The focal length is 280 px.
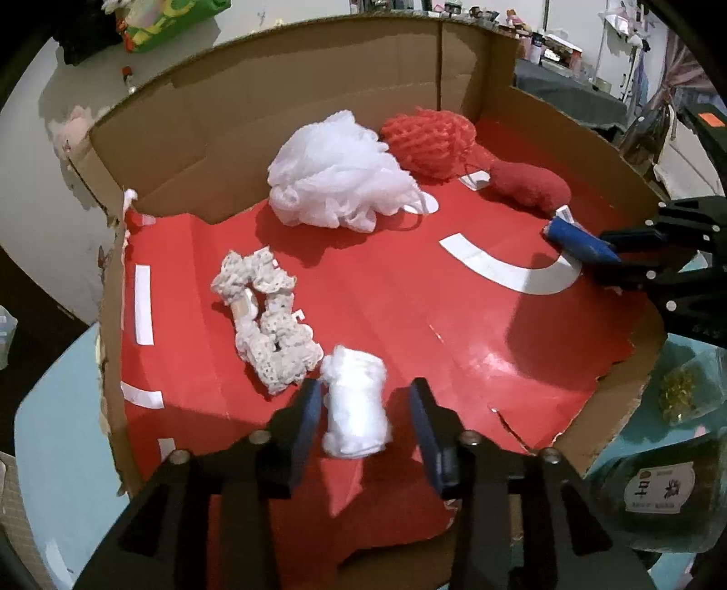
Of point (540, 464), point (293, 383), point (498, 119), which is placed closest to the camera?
point (540, 464)

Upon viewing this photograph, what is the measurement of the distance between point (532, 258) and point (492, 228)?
36mm

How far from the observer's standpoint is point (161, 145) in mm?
124

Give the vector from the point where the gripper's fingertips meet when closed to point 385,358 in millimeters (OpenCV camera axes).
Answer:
(11, -13, 10)

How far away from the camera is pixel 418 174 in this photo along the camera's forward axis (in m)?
0.21

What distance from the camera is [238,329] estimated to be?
0.14 meters

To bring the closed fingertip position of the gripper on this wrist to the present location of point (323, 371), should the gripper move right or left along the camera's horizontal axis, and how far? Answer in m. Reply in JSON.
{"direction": "left", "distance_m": 0.018}

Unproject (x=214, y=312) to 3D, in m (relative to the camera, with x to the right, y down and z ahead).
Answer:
(-0.087, -0.001, 0.146)

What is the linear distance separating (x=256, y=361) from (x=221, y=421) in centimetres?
3.6

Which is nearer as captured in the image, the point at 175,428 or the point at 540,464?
the point at 540,464

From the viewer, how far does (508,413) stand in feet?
0.39

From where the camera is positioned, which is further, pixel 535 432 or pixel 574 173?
pixel 574 173

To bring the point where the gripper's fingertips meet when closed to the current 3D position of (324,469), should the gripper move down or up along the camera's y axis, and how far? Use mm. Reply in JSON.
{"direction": "down", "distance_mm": 38}

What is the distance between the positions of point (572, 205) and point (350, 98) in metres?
0.21

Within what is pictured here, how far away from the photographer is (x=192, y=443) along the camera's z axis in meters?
0.10

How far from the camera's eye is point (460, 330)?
144 mm

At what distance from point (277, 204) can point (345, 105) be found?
106 mm

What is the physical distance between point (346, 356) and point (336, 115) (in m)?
0.16

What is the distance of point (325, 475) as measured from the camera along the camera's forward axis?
4.46 inches

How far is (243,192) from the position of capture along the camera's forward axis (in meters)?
0.19

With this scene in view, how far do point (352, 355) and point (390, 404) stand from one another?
1.22 inches

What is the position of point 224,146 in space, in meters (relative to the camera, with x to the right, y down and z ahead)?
(-0.100, -0.121, 0.155)

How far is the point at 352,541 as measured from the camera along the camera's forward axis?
0.09 metres

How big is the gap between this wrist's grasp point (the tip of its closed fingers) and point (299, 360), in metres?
0.03

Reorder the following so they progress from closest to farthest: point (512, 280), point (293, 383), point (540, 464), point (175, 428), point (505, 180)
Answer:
point (540, 464) < point (175, 428) < point (293, 383) < point (512, 280) < point (505, 180)

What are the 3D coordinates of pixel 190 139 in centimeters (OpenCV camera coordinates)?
(-11.9, -12.1, 13.5)

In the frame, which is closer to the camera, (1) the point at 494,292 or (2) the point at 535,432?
(2) the point at 535,432
